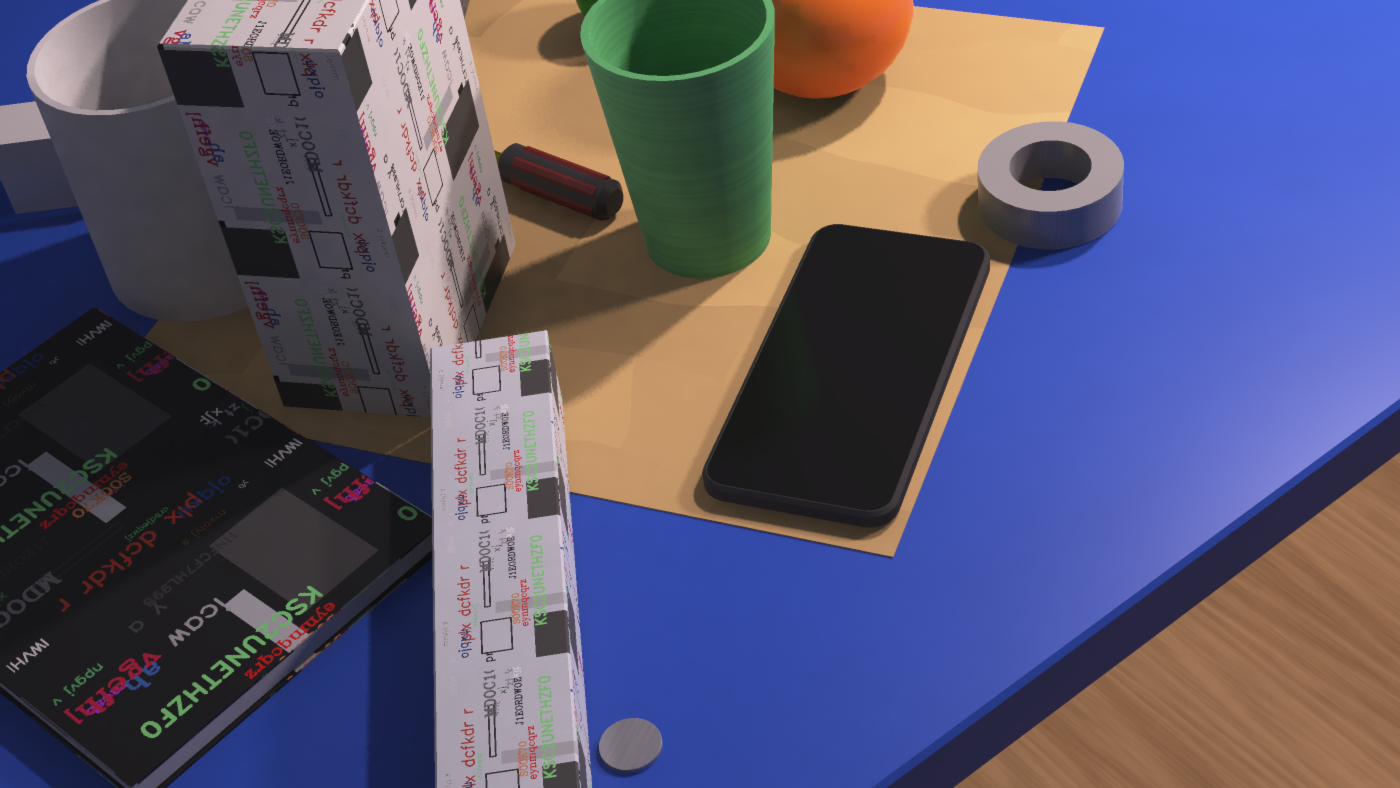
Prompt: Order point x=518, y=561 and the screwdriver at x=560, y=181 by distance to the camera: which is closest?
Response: point x=518, y=561

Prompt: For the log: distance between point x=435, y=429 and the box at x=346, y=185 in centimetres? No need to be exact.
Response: 9

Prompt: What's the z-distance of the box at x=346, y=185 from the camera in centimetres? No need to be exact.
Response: 72

